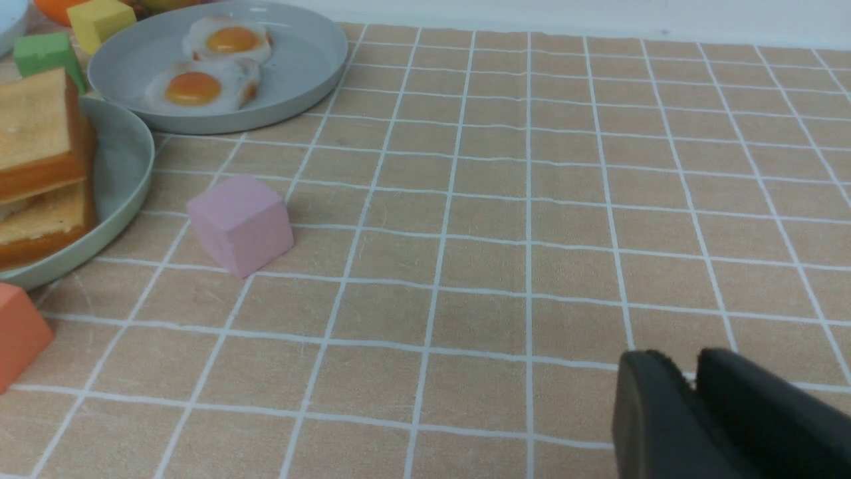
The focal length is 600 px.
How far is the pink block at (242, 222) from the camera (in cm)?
31.0
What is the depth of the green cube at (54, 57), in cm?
41.2
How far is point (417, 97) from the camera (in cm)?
45.8
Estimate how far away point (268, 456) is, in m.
0.24
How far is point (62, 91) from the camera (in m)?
0.35
